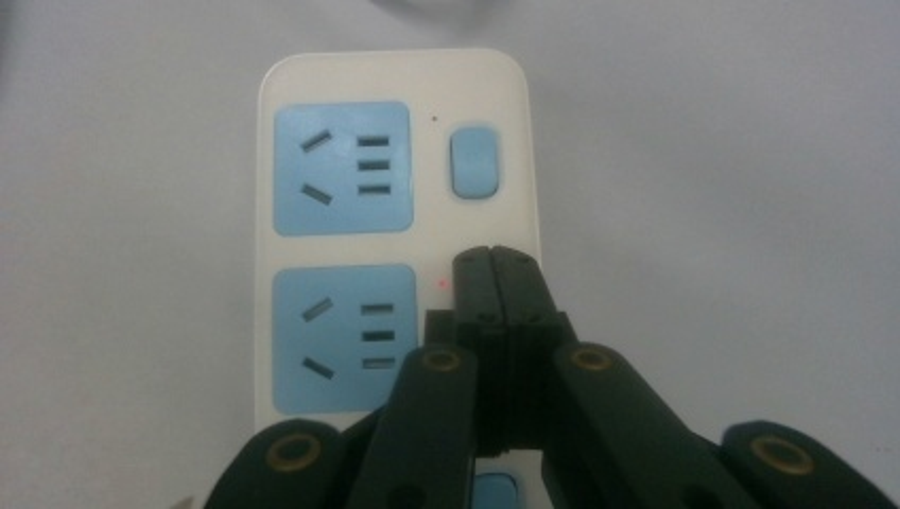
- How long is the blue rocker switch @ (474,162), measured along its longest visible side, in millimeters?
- 19 mm
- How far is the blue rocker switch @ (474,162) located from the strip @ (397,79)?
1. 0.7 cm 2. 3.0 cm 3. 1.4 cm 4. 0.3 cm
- 2
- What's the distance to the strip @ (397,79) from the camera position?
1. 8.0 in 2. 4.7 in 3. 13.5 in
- 2
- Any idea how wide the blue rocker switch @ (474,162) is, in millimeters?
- 12 mm
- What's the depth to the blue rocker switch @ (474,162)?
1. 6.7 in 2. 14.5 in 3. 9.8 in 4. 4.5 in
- 4
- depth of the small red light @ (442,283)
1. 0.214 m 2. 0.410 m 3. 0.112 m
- 3
